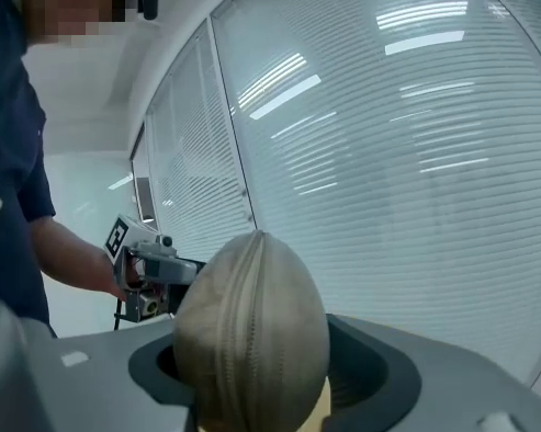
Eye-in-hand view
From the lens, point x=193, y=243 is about 100.0 cm away.
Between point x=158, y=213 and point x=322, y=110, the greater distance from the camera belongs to point x=158, y=213.
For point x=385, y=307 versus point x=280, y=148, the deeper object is point x=280, y=148.
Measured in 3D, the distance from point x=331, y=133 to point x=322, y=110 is 8.3 cm.
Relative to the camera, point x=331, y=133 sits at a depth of 45.2 cm.
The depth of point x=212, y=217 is 83.0 cm.
